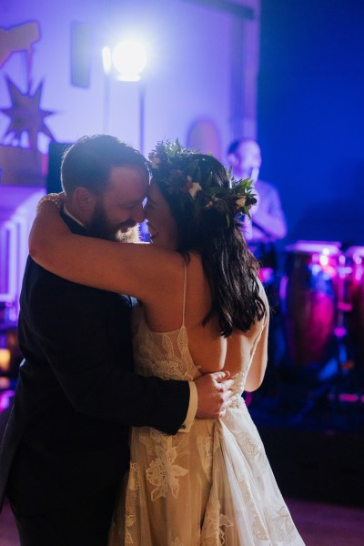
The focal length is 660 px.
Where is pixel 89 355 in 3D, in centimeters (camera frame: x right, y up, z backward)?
(-21, -18, -148)

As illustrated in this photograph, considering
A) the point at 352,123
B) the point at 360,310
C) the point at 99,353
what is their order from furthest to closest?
the point at 352,123 > the point at 360,310 > the point at 99,353

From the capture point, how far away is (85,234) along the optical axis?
1.66 meters

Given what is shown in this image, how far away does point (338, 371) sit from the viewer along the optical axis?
430 centimetres

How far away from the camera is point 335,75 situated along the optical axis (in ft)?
18.6

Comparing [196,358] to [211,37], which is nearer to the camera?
[196,358]

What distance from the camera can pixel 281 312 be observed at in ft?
14.5

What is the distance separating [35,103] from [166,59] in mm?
1265

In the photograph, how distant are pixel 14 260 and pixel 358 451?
2.94 meters

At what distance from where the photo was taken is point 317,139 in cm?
570

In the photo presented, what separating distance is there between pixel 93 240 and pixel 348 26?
4816 mm

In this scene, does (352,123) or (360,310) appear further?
(352,123)

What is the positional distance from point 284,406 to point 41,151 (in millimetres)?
2639

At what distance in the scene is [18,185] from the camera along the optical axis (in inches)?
198

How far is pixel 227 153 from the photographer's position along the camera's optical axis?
212 inches

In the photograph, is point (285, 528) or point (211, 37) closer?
point (285, 528)

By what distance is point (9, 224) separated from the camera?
5023mm

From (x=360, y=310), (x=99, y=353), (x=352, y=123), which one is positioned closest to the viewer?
(x=99, y=353)

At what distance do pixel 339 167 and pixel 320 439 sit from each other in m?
2.84

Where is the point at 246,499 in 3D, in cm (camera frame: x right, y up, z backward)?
(16, -56, -164)

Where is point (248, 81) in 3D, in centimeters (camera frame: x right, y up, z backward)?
(59, 170, -584)

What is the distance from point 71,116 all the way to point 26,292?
12.7 ft

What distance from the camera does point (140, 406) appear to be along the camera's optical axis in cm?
149
